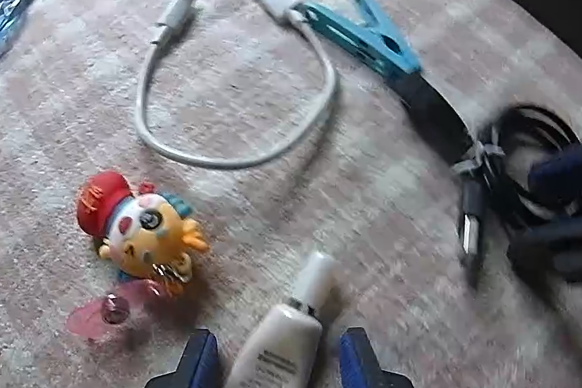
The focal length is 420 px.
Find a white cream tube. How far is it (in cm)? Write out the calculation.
Pixel: (276, 376)
Endpoints: (247, 339), (313, 372)
Apparent size = √((313 − 247)² + (372 − 339)²) = 74 px
Actual size ≈ 2.2 cm
Depth = focal length × actual size / apparent size = 420 × 2.2 / 74 = 12.5 cm
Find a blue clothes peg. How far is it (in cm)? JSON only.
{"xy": [368, 38], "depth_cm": 14.9}
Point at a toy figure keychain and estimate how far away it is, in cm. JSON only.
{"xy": [144, 227], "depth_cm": 11.9}
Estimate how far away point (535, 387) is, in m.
0.119
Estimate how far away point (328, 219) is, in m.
0.136
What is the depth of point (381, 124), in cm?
14.7
